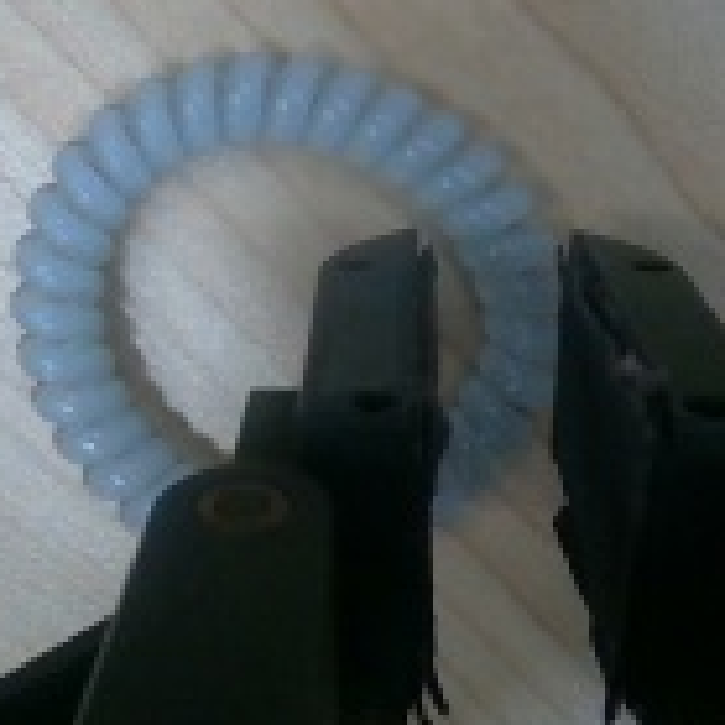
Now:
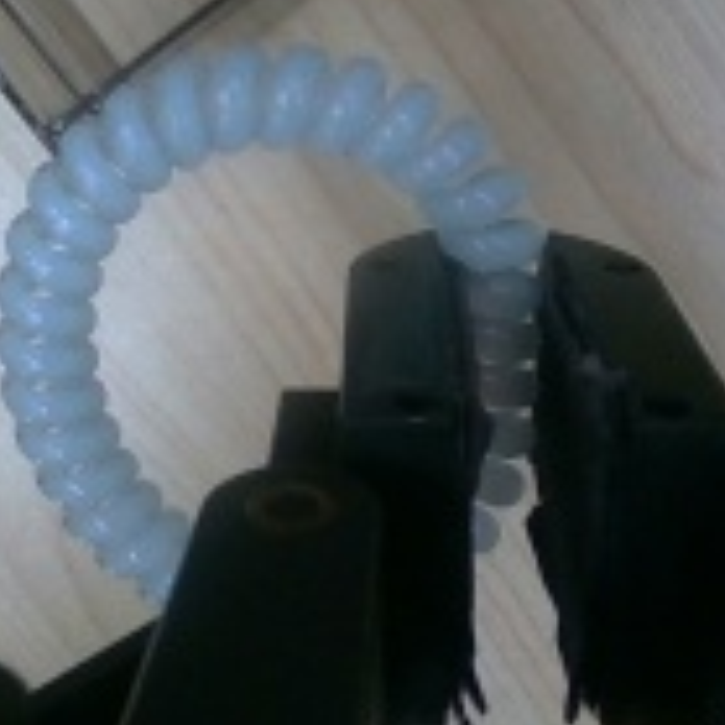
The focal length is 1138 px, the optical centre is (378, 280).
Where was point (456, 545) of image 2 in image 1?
on the gripper
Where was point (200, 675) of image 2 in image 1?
on the gripper
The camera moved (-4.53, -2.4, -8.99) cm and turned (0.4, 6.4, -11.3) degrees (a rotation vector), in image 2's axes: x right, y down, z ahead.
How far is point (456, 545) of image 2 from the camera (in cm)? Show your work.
Same point in image 1: it moves with the camera, so can't triangulate
Depth by eye: about 7.8 cm
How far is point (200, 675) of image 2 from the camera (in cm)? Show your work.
Same point in image 1: it moves with the camera, so can't triangulate
Depth by eye: about 5.8 cm
